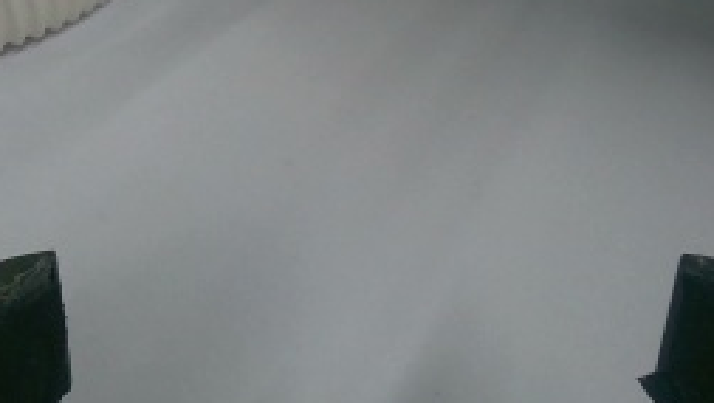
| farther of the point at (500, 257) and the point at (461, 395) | point at (500, 257) |
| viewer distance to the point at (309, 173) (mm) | 197 |
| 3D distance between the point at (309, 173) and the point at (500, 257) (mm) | 65 |
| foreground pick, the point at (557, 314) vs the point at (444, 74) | point at (557, 314) |
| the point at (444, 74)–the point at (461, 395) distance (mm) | 134 |
